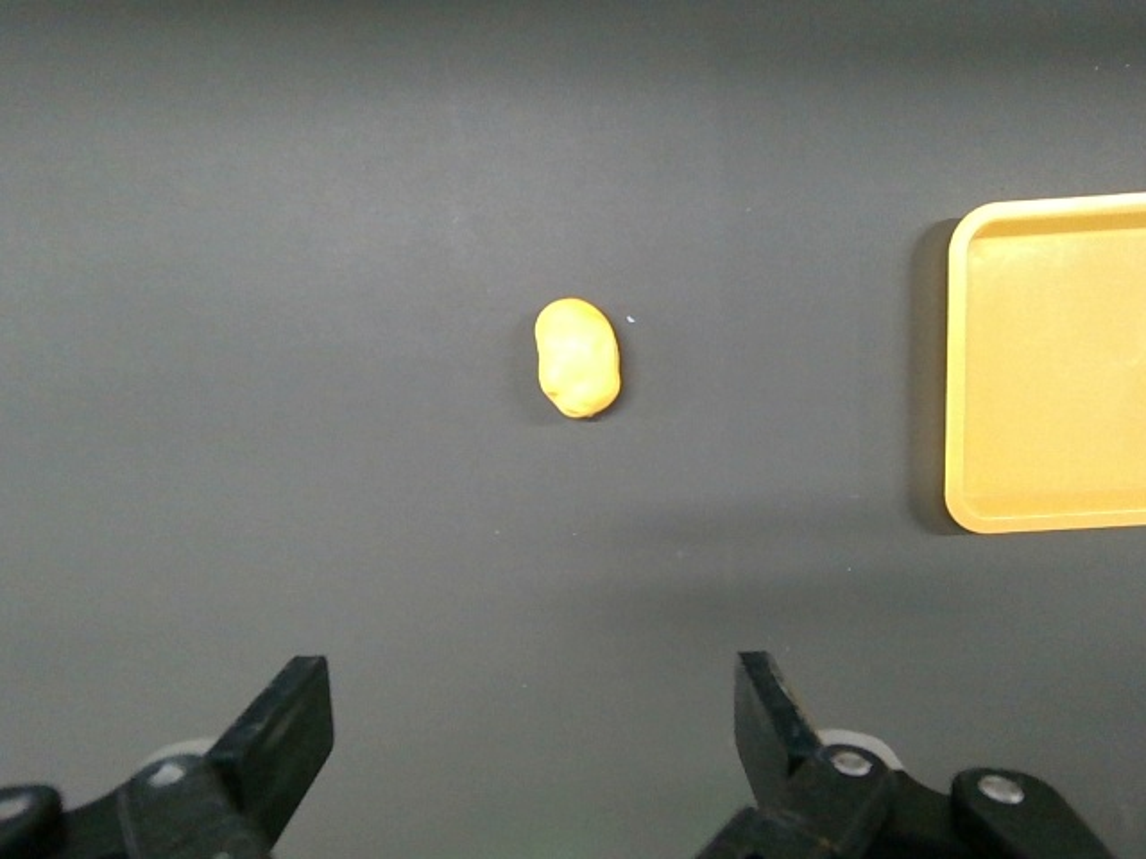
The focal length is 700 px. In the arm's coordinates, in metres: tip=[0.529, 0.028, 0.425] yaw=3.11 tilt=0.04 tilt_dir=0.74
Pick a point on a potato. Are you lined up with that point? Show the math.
Potato: at (581, 358)
Where the gripper would land: (582, 449)
Error right in the image ≈ 0.002 m
Error up in the image ≈ 0.078 m
Image right, in the arm's axes = (cos(yaw), sin(yaw)) = (cos(3.11), sin(3.11)) = (-1.000, 0.032)
Image up, in the arm's axes = (-sin(yaw), cos(yaw)) = (-0.032, -1.000)
Move = error right · image right + error up · image up = 0.002 · (-1.000, 0.032) + 0.078 · (-0.032, -1.000) = (-0.004, -0.078) m
New position = tip + move = (0.529, 0.028) + (-0.004, -0.078) = (0.525, -0.050) m
Distance to move = √((-0.004)² + (-0.078)²) = 0.078 m
Lined up (within 0.02 m)? 0.078 ≥ 0.02, so no
